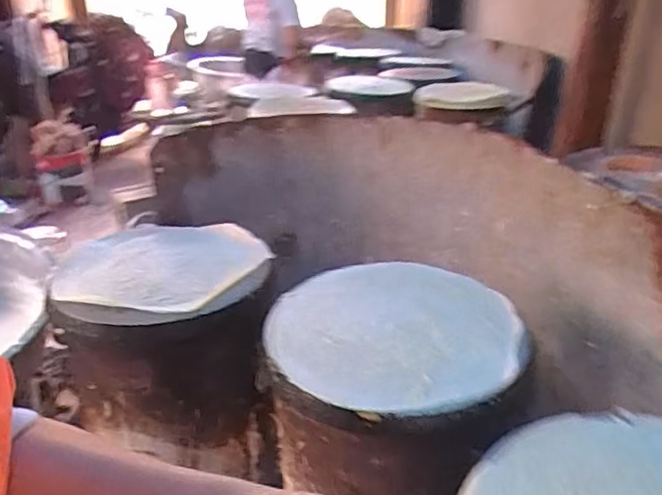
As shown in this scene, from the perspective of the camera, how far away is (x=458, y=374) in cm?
73.6

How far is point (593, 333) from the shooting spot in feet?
3.451

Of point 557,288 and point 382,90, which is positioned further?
point 382,90

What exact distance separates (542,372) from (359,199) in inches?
23.68

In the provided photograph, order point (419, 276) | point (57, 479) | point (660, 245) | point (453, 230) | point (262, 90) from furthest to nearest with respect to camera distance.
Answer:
point (262, 90) > point (453, 230) > point (419, 276) > point (660, 245) > point (57, 479)

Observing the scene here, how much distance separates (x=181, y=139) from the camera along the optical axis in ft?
4.693

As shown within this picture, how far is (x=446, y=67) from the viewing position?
9.232ft

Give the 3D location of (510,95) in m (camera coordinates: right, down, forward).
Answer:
(0.690, -0.584, 2.243)

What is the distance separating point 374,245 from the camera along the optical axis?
1550mm

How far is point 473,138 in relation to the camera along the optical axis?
1245mm

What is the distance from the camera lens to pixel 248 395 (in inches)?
36.81

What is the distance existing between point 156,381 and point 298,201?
0.708 metres

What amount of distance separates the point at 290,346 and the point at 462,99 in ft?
5.151

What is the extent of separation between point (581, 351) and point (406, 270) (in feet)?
1.275

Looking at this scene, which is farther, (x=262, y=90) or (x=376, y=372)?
(x=262, y=90)

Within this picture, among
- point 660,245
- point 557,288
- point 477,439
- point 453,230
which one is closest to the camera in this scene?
point 477,439

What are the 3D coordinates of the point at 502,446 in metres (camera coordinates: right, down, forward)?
(0.183, 0.213, 0.623)

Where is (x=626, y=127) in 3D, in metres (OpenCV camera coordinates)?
(0.916, -0.373, 1.810)

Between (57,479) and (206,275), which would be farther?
(206,275)

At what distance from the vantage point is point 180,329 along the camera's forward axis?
89.4 centimetres

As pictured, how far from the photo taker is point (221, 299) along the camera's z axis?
0.927 meters

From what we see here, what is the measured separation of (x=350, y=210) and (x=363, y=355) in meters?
0.768

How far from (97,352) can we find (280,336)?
0.315 meters
